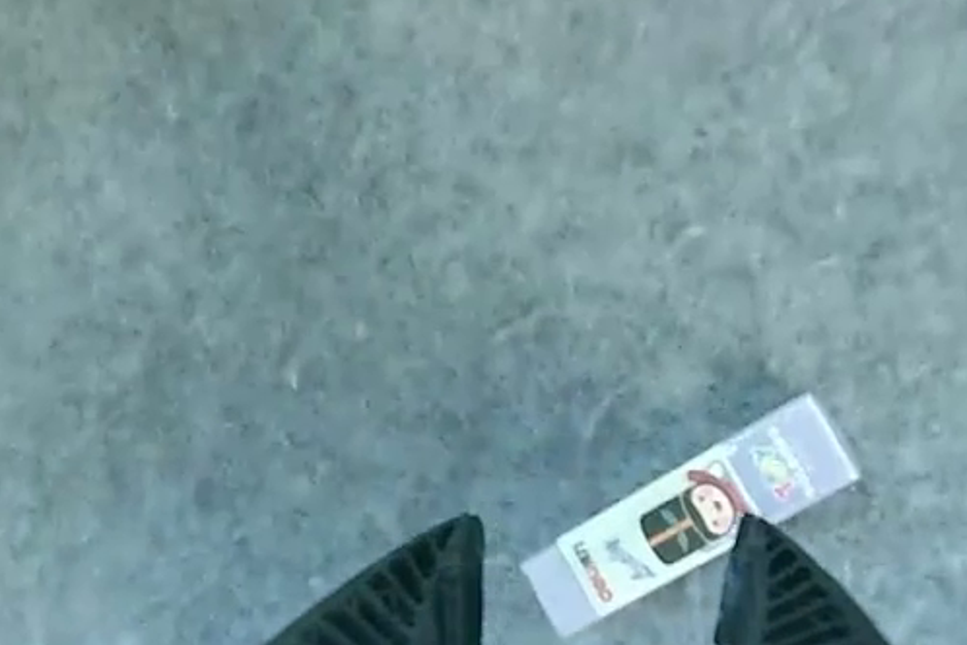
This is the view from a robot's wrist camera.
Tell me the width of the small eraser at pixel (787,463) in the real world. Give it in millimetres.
16
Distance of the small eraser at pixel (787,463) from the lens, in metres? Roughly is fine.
0.14
